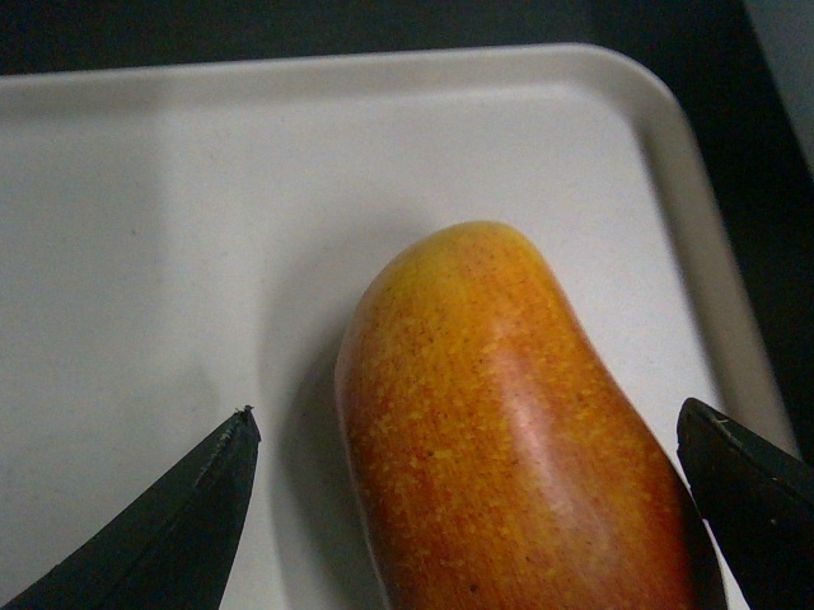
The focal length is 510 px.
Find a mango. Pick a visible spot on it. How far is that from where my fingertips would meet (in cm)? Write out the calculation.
Where the fingertips would meet: at (464, 431), depth ≈ 10.0 cm
Mango: at (509, 433), depth ≈ 7.9 cm
Ahead = object depth - fingertip depth = 7.9 - 10.0 = -2.1 cm
Right of the fingertips ≈ 0.5 cm
Down from the fingertips ≈ -0.4 cm
Distance = sqrt(ahead^2 + right^2 + down^2) = sqrt((-2.1)^2 + 0.5^2 + (-0.4)^2) = 2.2 cm
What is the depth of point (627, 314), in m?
0.143
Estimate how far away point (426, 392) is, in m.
0.082
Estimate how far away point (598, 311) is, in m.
0.142
